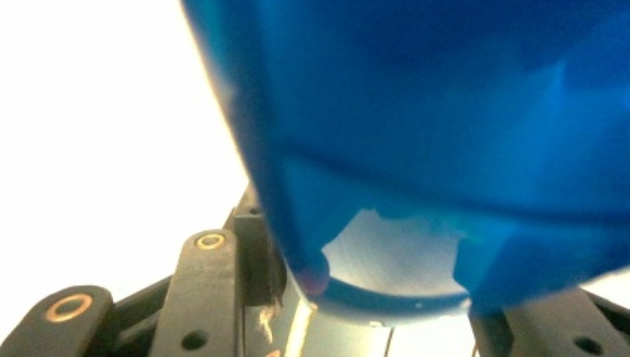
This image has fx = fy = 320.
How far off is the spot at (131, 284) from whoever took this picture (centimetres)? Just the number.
17.0
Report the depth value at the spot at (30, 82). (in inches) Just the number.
8.1
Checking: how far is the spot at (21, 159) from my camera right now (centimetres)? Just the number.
19.2
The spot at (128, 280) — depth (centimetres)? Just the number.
17.1
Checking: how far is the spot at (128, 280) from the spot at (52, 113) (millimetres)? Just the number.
118
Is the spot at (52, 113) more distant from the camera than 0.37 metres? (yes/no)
No
